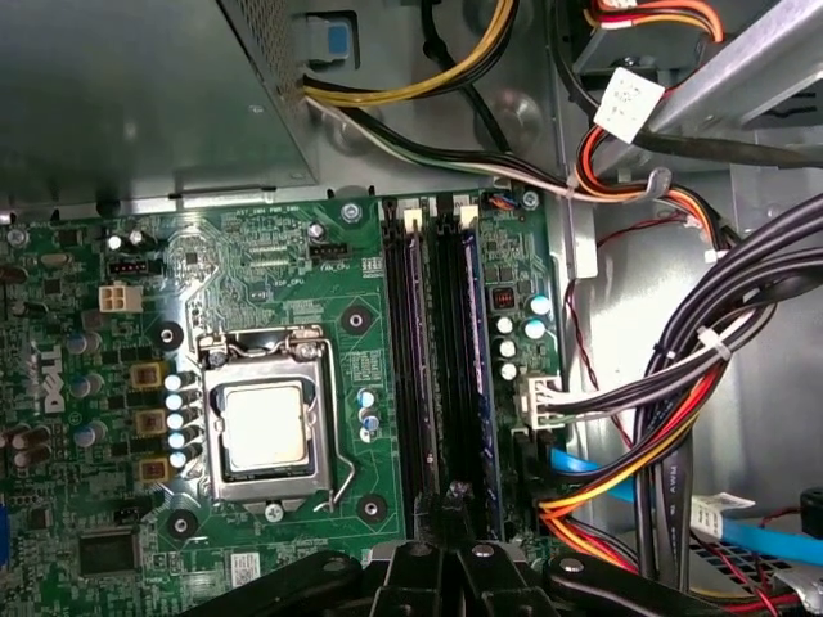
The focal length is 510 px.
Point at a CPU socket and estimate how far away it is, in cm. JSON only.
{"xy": [270, 397], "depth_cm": 19.7}
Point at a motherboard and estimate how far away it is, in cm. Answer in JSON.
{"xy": [241, 386], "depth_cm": 19.8}
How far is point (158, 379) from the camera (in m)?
0.194
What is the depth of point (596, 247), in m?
0.214
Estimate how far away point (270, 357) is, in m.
0.198
